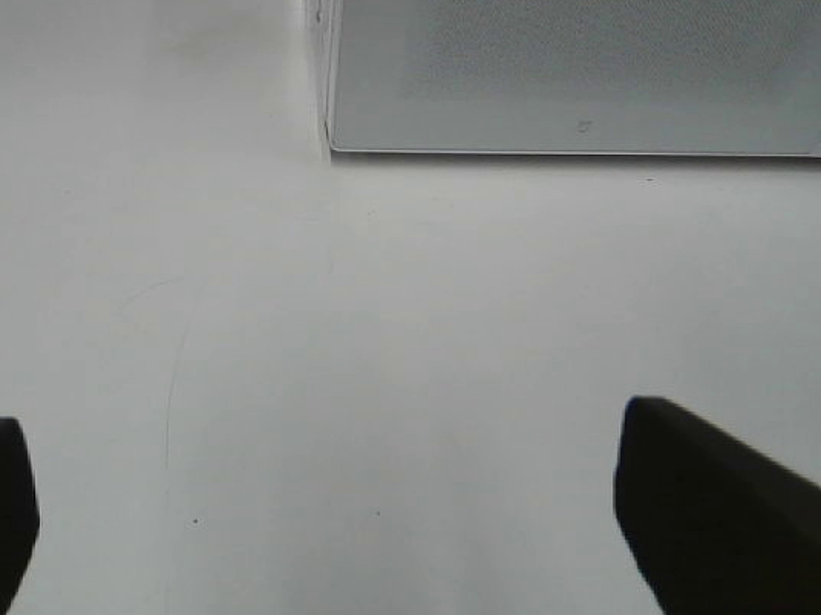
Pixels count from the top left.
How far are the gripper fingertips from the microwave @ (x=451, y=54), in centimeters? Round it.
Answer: 41cm
